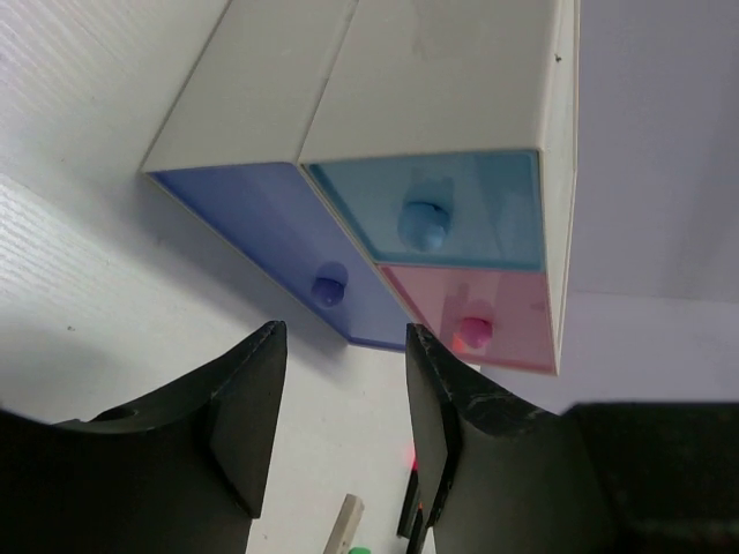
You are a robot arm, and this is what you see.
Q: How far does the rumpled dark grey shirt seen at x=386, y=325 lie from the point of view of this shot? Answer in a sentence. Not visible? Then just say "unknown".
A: unknown
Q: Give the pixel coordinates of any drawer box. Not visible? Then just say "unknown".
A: x=439, y=81
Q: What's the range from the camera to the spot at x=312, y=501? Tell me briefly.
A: Depth: 34.1 centimetres.
